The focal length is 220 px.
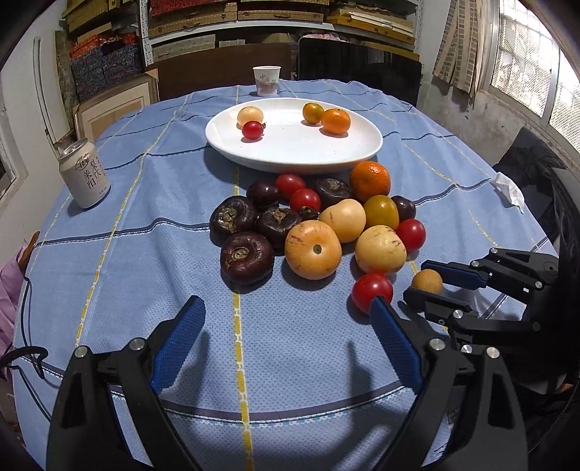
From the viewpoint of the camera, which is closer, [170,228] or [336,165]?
[170,228]

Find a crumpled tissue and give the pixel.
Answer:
[509,190]

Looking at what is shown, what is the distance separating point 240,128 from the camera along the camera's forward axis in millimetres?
327

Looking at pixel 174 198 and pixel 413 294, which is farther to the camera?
pixel 174 198

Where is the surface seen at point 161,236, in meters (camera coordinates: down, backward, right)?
(-0.002, -0.188, -0.119)

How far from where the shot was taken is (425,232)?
178mm

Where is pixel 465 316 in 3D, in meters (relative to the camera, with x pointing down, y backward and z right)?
(0.049, -0.100, 0.112)

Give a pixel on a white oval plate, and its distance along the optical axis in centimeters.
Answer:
[294,152], 28.1 centimeters

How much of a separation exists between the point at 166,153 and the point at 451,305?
0.40 metres

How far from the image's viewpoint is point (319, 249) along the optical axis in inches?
6.13

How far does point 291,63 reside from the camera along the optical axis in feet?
3.53

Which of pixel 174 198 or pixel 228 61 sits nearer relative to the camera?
pixel 174 198

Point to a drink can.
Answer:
(85, 176)

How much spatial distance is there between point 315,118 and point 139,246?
0.32 metres

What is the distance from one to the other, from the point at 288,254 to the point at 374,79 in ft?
5.60

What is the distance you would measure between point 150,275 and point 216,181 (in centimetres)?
13.6

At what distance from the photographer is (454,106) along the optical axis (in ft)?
3.46

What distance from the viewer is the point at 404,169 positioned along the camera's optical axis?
283 millimetres

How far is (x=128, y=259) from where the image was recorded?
0.18m

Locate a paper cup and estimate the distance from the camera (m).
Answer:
(266, 80), 0.463 m

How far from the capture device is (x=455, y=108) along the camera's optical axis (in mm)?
1055
